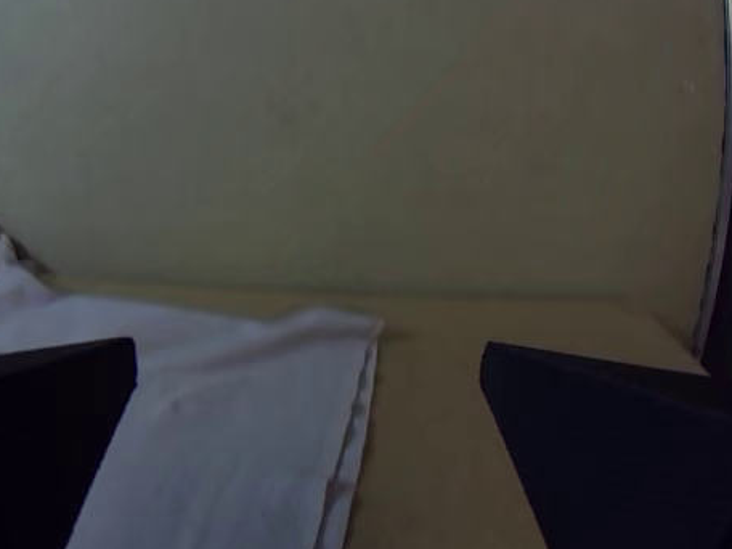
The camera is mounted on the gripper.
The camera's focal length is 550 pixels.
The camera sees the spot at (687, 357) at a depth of 0.425 meters.
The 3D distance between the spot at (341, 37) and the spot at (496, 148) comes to 0.192 meters.
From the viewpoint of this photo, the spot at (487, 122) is 0.530 meters away.
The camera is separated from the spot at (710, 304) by 0.567 meters.
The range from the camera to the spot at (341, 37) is 0.513 meters.
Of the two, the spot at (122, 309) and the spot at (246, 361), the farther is the spot at (122, 309).
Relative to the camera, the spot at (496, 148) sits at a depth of 0.538 meters.
